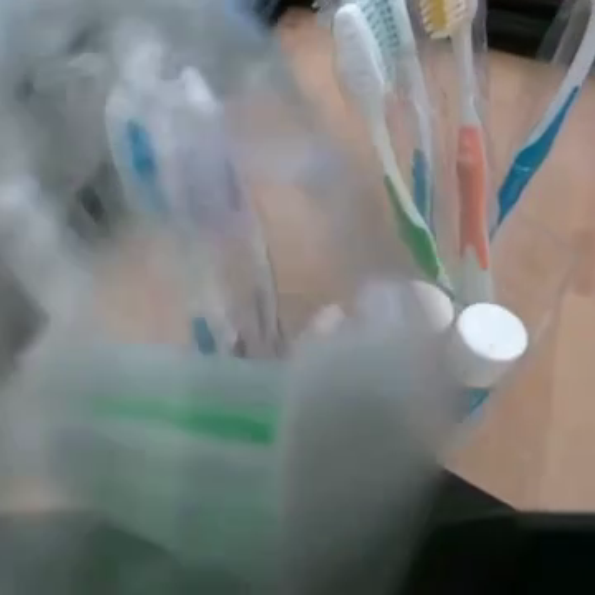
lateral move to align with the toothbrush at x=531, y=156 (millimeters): 101 right
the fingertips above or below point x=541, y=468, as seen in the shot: above
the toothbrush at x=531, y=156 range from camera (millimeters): 196
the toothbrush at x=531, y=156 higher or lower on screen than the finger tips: higher
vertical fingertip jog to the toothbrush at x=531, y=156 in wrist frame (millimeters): 39 up
